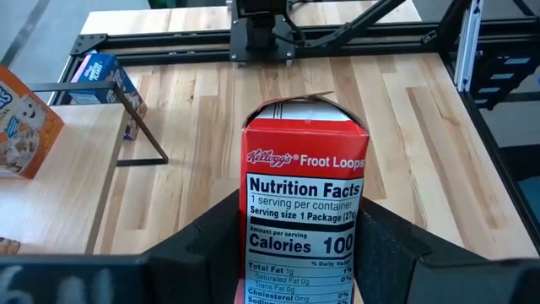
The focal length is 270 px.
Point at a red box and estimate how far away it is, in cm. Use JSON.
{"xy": [305, 136], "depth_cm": 7.8}
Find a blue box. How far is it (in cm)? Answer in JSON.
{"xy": [99, 67], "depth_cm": 38.0}
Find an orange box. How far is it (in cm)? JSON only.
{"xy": [30, 122], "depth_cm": 26.2}
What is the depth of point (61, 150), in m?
0.286
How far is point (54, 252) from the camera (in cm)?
23.6
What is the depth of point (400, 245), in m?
0.064
